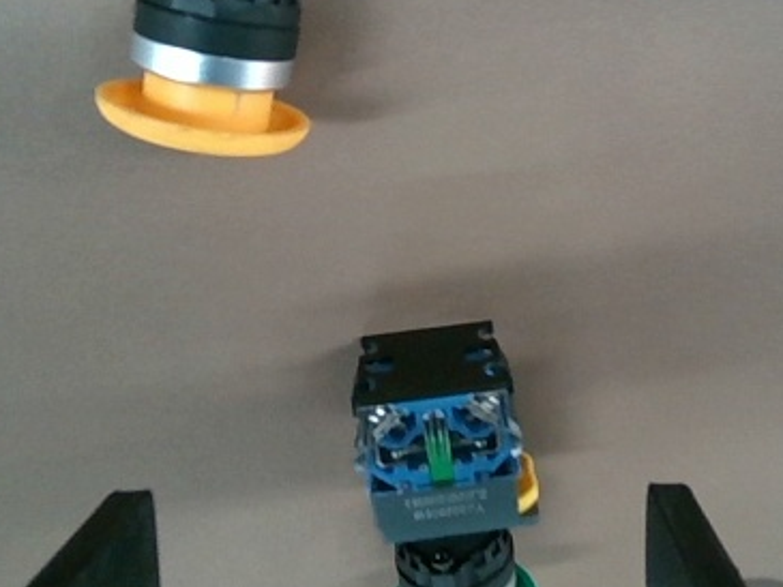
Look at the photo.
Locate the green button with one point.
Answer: (x=447, y=504)
